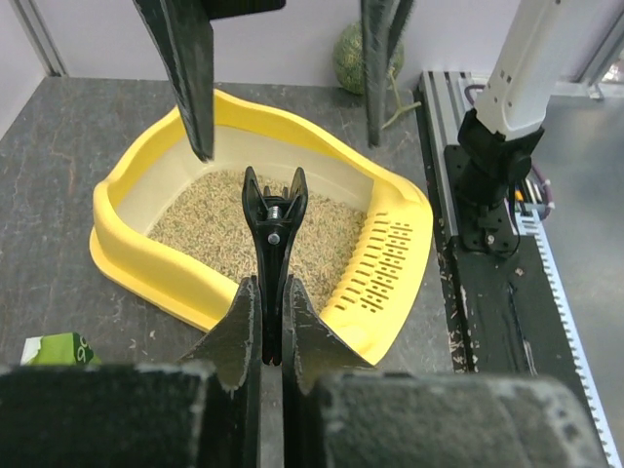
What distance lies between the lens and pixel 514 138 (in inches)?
19.75

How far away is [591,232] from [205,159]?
610 millimetres

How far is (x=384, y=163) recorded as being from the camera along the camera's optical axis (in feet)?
2.212

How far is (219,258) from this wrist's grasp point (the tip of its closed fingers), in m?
0.401

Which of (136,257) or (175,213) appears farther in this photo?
(175,213)

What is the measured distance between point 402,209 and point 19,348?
48.1 centimetres

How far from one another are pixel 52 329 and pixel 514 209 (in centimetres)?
63.4

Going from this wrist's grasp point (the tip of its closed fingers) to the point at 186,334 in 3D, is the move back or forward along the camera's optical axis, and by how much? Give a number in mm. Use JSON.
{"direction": "forward", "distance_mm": 343}

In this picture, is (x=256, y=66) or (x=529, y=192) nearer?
(x=529, y=192)

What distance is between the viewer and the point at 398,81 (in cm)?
83.3

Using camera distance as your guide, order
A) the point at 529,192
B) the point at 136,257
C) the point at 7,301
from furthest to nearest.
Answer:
the point at 529,192
the point at 7,301
the point at 136,257

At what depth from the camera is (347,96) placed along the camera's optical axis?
777 mm

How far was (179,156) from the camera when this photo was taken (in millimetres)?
581

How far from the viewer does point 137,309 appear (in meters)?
0.507

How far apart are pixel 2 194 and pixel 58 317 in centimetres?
25.0

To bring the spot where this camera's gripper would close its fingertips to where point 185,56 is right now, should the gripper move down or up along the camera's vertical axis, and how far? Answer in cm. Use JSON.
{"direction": "up", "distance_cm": 8.9}

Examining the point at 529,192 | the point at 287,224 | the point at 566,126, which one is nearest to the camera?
the point at 287,224

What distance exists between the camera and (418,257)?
1.527 ft

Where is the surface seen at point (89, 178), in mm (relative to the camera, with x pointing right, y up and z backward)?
(-347, 86, -628)

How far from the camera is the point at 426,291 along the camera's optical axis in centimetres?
54.4

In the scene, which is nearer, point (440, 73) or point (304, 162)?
point (304, 162)

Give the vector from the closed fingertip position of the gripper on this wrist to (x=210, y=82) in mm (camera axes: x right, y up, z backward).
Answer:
(-33, 87, -38)

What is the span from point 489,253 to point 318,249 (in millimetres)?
229

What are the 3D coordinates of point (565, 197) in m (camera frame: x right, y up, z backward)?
(0.373, 0.054, -0.648)

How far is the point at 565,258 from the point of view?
583 millimetres

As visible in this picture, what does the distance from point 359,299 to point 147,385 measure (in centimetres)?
40.9

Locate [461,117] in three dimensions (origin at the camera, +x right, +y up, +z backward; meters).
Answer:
(0.254, 0.200, -0.741)
